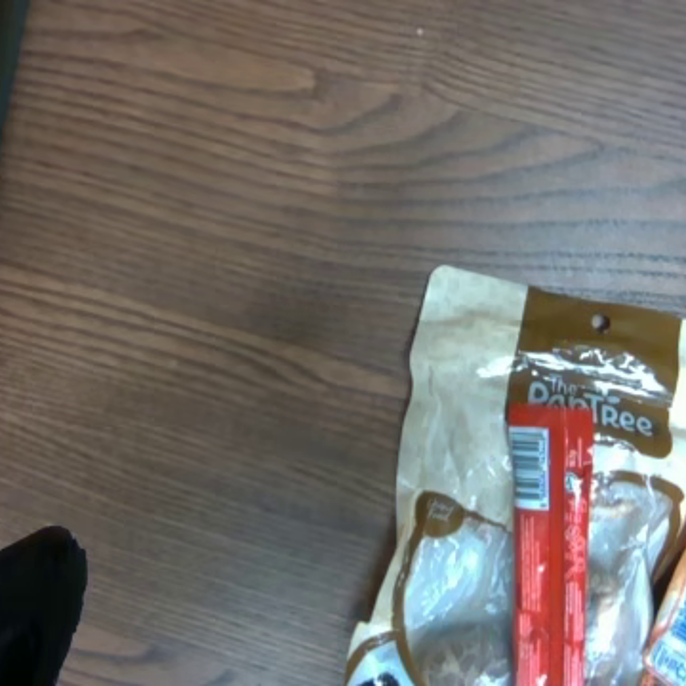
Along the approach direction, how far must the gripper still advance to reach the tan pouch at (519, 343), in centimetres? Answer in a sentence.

Projected onto the approach axis, the distance from the fingertips to the tan pouch at (519, 343) comes to 16.8 centimetres.

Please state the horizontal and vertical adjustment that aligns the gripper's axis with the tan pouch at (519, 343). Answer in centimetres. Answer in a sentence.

In the gripper frame, pointing the fingers straight at the tan pouch at (519, 343) calls for a shift of 5.1 centimetres right and 4.4 centimetres down.

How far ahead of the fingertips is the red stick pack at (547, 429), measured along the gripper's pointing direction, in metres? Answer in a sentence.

Depth-wise, along the approach, the red stick pack at (547, 429) lies in front of the fingers by 0.136 metres.

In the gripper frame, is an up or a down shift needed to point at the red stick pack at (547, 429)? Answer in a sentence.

For pointing at the red stick pack at (547, 429), the required vertical shift in gripper coordinates is down.

